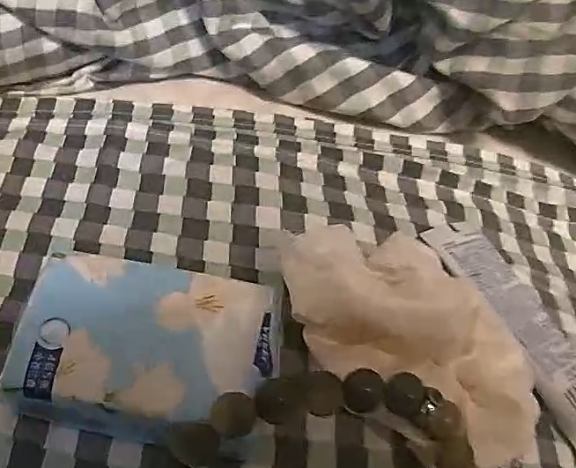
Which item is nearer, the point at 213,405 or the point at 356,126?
the point at 213,405

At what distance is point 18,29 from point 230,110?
0.368ft

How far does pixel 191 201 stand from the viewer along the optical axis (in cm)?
20.9

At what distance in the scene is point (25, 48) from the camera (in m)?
0.238

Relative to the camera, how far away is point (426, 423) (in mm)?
138

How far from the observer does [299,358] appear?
0.169 meters

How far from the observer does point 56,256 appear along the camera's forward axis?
6.16 inches

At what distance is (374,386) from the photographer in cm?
13.8

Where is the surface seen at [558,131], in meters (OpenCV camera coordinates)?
(0.154, -0.063, 0.276)

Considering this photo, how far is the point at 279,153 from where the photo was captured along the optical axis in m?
0.237

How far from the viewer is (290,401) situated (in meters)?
0.131

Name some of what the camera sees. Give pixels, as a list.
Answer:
- bead bracelet (301, 459)

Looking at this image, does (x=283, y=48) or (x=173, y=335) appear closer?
(x=173, y=335)

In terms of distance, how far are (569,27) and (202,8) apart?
0.573 feet

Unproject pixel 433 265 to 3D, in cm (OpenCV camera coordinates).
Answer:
(4.6, 0.8, 16.7)

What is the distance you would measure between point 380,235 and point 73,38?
171 mm

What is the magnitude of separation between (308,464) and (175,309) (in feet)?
0.196

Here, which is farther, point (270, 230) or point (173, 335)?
point (270, 230)
